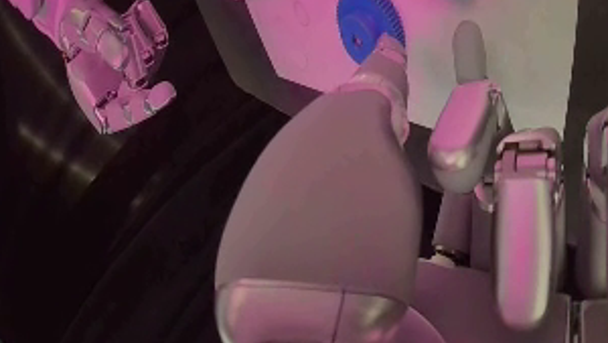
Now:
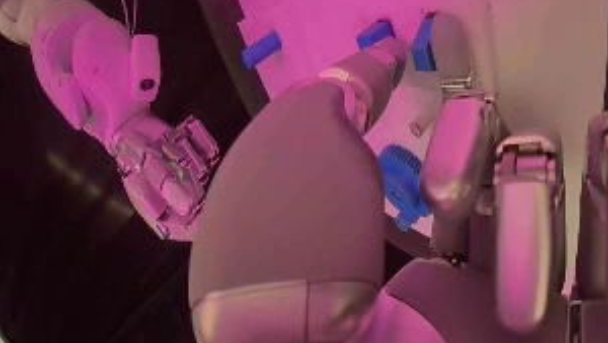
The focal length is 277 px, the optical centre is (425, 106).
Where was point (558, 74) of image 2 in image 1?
out of view
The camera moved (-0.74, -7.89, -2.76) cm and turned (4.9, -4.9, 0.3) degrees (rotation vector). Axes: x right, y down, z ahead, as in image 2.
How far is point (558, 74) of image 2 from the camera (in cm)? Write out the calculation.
Match in image 1: out of view, so can't triangulate
Estimated depth ≈ 11.9 cm
